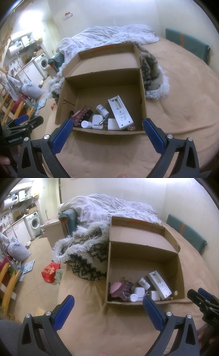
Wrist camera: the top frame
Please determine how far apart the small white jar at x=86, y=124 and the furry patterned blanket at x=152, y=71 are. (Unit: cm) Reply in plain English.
The actual distance between the small white jar at x=86, y=124 and the furry patterned blanket at x=152, y=71 is close to 35.1 cm.

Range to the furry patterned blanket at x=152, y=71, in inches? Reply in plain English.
From the lens, the furry patterned blanket at x=152, y=71 is about 13.3 in away.

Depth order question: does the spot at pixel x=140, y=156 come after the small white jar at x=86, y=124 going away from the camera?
No.

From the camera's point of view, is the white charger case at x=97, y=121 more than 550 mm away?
No.

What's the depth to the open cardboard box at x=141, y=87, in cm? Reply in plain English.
The open cardboard box at x=141, y=87 lies at roughly 22.7 cm from the camera.

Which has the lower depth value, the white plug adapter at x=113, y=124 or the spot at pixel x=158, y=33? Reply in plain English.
Of the two, the white plug adapter at x=113, y=124 and the spot at pixel x=158, y=33, the one nearest the camera is the white plug adapter at x=113, y=124.

